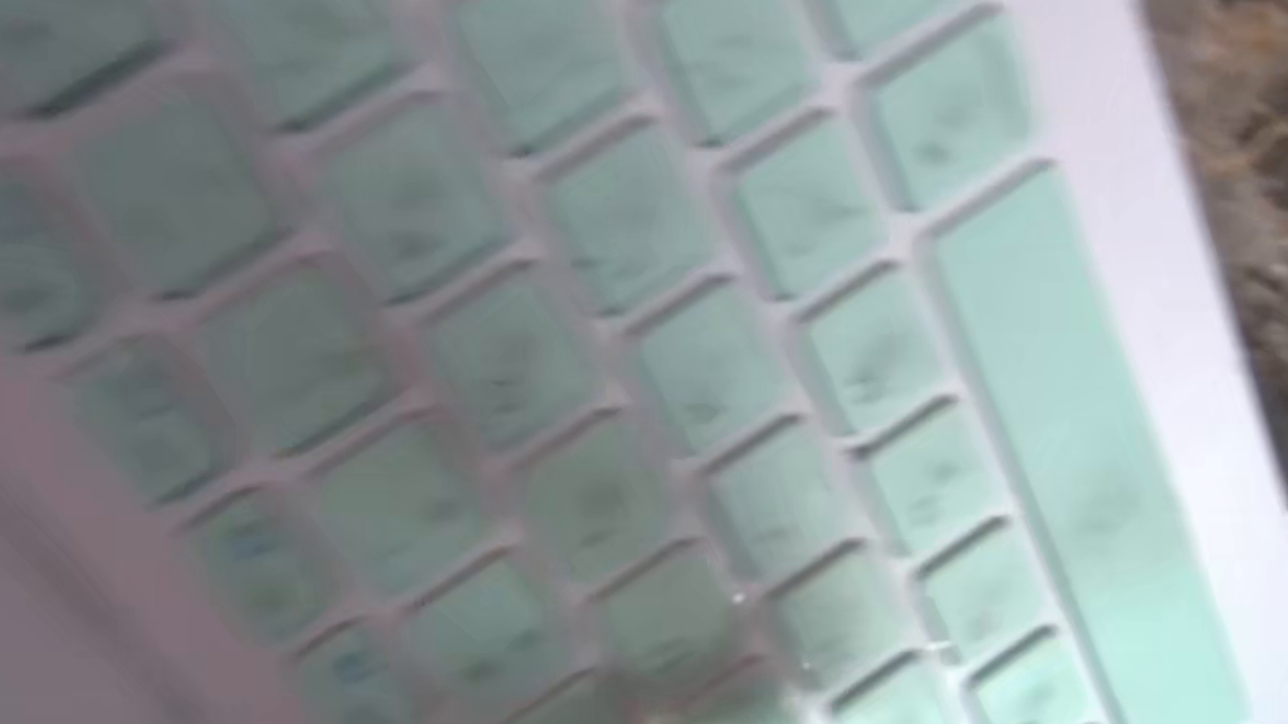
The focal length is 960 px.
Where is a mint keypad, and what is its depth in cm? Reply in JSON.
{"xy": [161, 171], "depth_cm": 9.2}
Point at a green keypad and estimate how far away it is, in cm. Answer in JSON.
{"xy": [406, 183], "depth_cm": 9.7}
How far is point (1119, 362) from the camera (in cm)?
12.3
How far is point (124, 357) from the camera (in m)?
0.095
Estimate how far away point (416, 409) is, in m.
0.104
